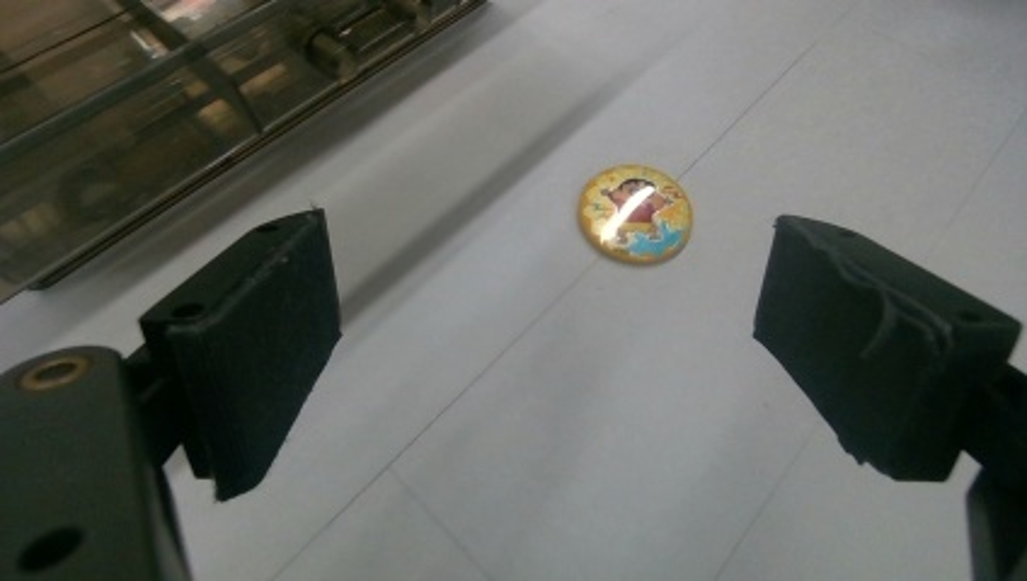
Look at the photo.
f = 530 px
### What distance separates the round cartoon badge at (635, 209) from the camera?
In this image, the depth of the round cartoon badge at (635, 209) is roughly 8.0 in.

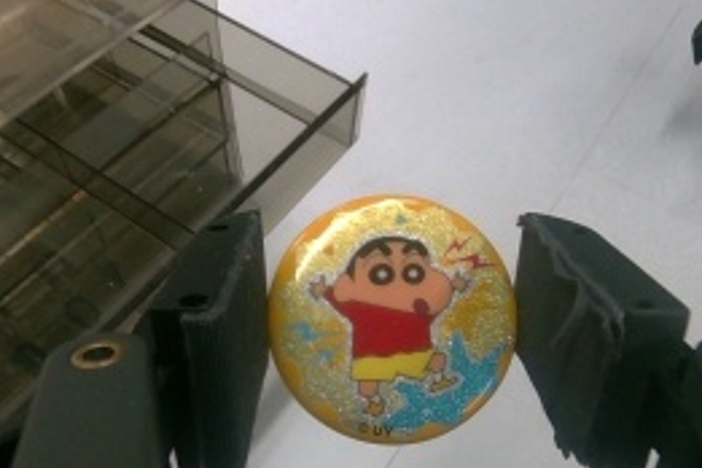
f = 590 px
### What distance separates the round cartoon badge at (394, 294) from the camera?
In this image, the depth of the round cartoon badge at (394, 294) is roughly 3.6 in.

